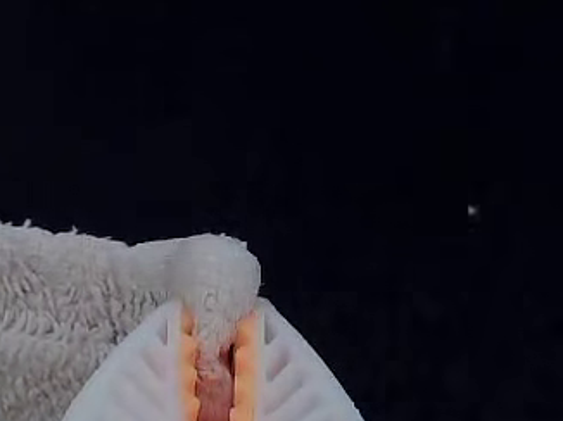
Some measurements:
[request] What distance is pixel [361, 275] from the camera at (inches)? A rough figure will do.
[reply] Roughly 11 in from the viewpoint.
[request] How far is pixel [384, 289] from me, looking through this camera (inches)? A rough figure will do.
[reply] I'd say 11 in.
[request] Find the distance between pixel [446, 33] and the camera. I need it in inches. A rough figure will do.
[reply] Looks like 14 in.
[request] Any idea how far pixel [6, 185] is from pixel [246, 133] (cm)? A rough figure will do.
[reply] 8 cm or so.
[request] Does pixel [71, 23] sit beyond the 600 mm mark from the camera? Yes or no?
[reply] no
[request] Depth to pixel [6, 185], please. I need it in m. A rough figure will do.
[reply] About 0.30 m from the camera.
